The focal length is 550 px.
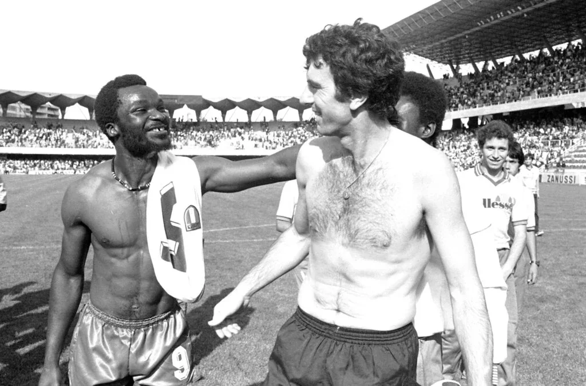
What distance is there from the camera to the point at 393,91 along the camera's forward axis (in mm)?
2414

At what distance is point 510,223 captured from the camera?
213 inches

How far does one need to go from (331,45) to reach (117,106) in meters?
1.55

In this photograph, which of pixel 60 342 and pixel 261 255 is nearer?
pixel 60 342

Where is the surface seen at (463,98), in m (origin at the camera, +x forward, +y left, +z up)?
(53.38, -16.59, 9.26)

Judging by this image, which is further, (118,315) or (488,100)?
(488,100)

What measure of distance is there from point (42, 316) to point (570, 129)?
133 feet

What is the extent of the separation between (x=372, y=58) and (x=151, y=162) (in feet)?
5.48

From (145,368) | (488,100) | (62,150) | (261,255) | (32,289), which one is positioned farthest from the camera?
(62,150)

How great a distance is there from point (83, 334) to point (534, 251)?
4474 millimetres

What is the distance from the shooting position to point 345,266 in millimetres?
2365

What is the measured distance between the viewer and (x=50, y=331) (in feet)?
10.6

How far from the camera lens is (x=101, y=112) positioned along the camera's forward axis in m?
3.34

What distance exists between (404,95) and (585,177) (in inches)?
1284

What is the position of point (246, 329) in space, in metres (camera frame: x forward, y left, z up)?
(6.61, 0.56, -1.65)

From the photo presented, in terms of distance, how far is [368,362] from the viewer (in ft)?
7.55

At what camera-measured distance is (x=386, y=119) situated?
8.12ft

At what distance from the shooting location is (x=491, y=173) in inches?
200

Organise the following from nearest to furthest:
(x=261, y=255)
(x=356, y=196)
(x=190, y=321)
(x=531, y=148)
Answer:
(x=356, y=196)
(x=190, y=321)
(x=261, y=255)
(x=531, y=148)

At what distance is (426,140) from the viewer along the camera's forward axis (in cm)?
296

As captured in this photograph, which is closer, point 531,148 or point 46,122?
point 531,148

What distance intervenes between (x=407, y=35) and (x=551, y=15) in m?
12.1

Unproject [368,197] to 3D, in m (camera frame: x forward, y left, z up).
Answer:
(2.33, -0.32, -0.02)
